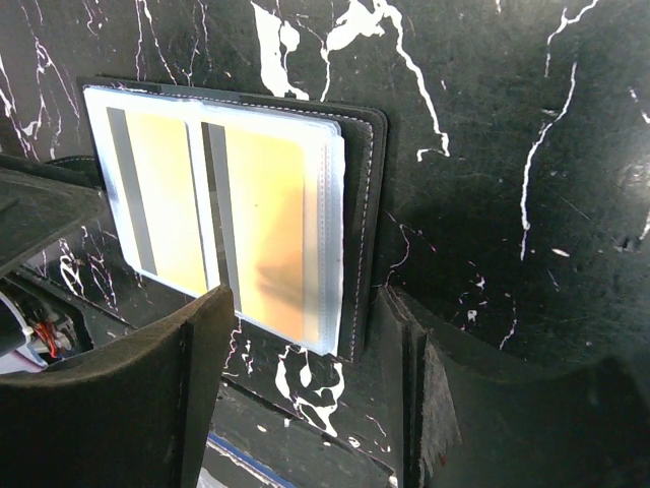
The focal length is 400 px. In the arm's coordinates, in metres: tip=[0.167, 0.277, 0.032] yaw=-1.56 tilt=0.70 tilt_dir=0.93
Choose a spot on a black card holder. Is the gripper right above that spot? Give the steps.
Black card holder: at (364, 126)
Spot straight below the gripper: (312, 286)
Gap right in the image: about 0.014 m
Gap up in the image: about 0.060 m
Image right, in the arm's axes = (cos(yaw), sin(yaw)) = (cos(-1.56), sin(-1.56)) = (0.011, -1.000)
Image up, in the arm's axes = (-sin(yaw), cos(yaw)) = (1.000, 0.011)
Move = gap right * image right + gap up * image up = 0.014 * (0.011, -1.000) + 0.060 * (1.000, 0.011) = (0.060, -0.013) m
Goal = tip + move = (0.167, 0.277) + (0.060, -0.013) = (0.227, 0.264) m
Distance to move = sqrt(0.060^2 + (-0.013)^2) = 0.061 m
Lined up (within 0.02 m)? 0.061 >= 0.02, so no
